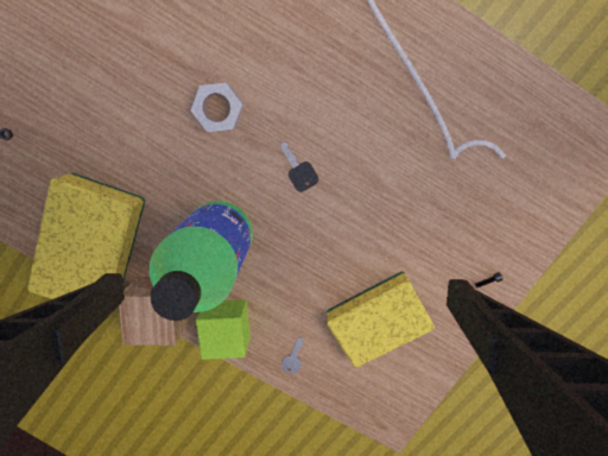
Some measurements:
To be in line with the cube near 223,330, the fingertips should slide 7 centimeters to the left.
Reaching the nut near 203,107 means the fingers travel 9 centimeters to the left, 5 centimeters up and 27 centimeters forward.
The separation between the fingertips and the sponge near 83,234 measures 32 centimeters.
